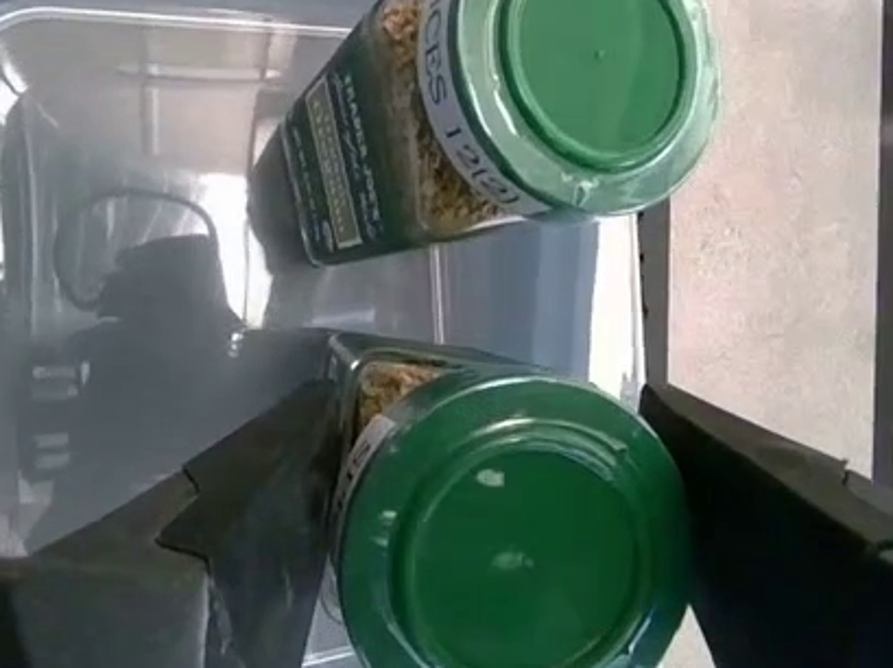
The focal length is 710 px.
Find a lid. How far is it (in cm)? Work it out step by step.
Position in the image: (516, 540)
Edge pixels: (348, 523), (684, 523)
Size in the image = 684 - 348 = 336 px
Actual size ≈ 4.0 cm
Distance from the camera = focal length × actual size / size in the image = 710 × 4.0 / 336 = 8.5 cm
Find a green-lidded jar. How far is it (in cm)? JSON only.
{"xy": [507, 103], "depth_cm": 9.0}
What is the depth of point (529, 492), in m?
0.079
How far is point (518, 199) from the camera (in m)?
0.098
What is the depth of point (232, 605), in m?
0.063
